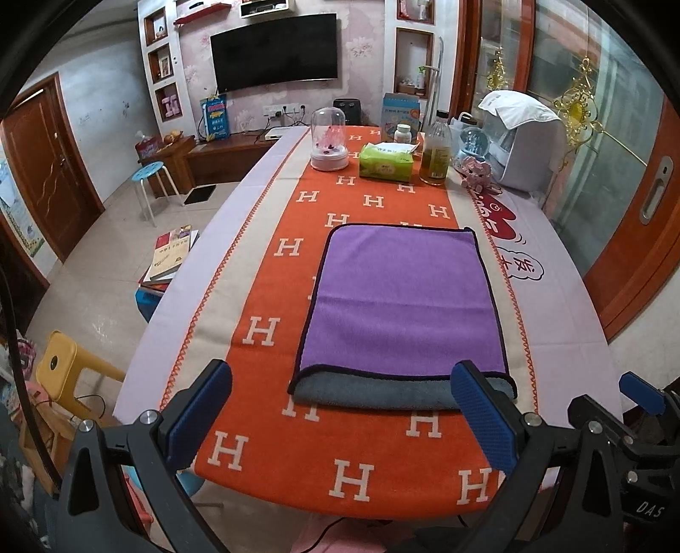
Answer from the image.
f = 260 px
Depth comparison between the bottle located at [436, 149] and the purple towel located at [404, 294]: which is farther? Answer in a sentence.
Of the bottle located at [436, 149] and the purple towel located at [404, 294], the more remote from the camera is the bottle.
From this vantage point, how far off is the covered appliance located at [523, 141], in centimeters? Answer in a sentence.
The covered appliance located at [523, 141] is at a depth of 49.9 centimeters.
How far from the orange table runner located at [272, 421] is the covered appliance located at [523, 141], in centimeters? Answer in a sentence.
Measured in 3D, the distance from the covered appliance located at [523, 141] to the orange table runner located at [272, 421] is 84.6 centimeters.
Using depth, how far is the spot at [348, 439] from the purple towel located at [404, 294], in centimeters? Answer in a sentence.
The Euclidean distance from the spot at [348, 439] to the purple towel located at [404, 294] measures 22.6 centimeters.
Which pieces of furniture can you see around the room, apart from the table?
Stools, a low wooden cabinet and wall shelves.
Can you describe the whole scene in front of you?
I'm facing a long table in a living room, with a cloth spread out near me and several household items gathered at the far end. Beyond the table, a television hangs on the wall between shelf niches. There is a wooden door to the left and glass-paneled doors to the right, and my dark gripper parts show along the bottom.
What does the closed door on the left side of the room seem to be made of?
Brown wood.
